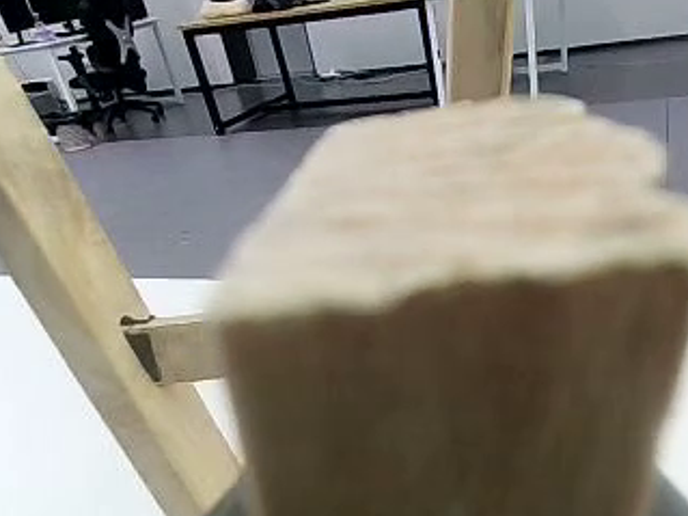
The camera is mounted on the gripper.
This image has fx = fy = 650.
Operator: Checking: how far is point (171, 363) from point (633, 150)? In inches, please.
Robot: 5.8 in
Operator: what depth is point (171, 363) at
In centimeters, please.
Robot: 18.3 cm
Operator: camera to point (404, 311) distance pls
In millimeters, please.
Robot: 45 mm
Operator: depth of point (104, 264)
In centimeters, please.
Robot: 18.3 cm
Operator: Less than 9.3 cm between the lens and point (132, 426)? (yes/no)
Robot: no
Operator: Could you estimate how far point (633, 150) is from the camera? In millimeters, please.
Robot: 59 mm
